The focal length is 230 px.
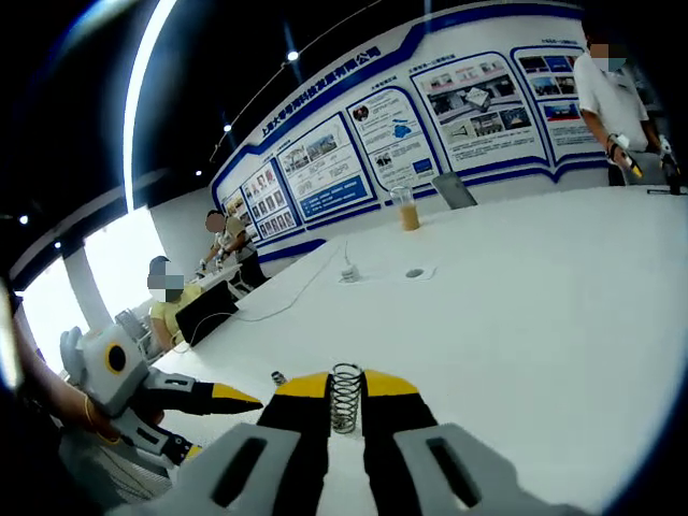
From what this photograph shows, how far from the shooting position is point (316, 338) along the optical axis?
0.40 metres

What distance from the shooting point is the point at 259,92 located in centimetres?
219.7

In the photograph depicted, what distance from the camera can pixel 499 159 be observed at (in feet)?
4.88

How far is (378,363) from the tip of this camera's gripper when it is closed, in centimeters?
17.1

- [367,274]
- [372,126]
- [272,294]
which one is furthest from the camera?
[372,126]

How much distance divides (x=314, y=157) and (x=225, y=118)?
184.2 centimetres

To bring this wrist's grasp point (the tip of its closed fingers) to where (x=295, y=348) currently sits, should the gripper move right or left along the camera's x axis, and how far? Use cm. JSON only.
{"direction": "left", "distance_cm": 10.1}

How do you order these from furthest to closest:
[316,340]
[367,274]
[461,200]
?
[461,200] > [367,274] > [316,340]

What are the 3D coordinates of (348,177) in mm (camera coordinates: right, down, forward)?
(6, -986, 2408)

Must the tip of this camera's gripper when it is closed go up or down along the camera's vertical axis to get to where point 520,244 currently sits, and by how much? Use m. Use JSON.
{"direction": "up", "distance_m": 0.109}

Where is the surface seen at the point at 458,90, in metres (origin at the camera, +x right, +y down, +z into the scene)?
(0.957, -1.521, 1.348)

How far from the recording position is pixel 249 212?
3.71 m

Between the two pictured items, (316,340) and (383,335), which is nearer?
(383,335)

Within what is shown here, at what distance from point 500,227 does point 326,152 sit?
2.31 metres

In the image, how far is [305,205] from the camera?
2951 millimetres

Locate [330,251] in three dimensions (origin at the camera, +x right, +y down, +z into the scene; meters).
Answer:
(-0.082, -0.068, 1.046)

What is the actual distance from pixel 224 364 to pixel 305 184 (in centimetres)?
270.1

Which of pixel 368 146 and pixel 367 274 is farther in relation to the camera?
pixel 368 146

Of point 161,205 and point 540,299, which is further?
point 161,205

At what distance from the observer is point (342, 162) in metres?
2.35

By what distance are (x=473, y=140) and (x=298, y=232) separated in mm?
2615

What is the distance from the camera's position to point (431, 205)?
2.08 meters

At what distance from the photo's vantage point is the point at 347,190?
2.50 metres

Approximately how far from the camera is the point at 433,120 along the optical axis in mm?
1630

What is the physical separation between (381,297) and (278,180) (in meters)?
3.02

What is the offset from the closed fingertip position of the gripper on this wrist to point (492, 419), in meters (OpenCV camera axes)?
(0.127, 0.078, 0.012)

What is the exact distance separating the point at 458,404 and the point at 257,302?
0.70 metres
